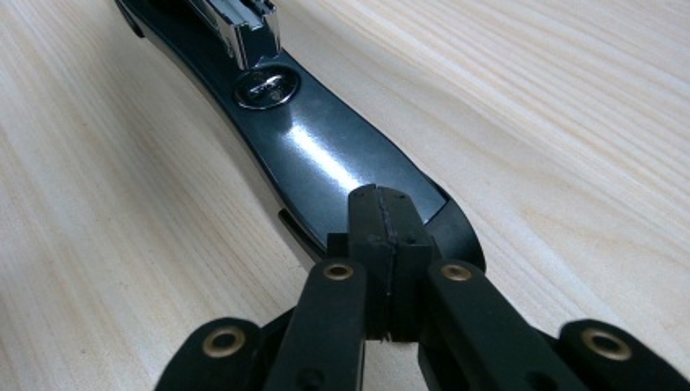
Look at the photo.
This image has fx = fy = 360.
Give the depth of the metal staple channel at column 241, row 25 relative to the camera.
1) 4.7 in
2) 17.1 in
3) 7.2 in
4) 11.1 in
1)
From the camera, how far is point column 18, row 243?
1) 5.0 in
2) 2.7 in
1)
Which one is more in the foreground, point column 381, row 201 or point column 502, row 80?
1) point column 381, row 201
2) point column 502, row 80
1)
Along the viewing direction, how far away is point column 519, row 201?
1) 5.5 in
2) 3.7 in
1)
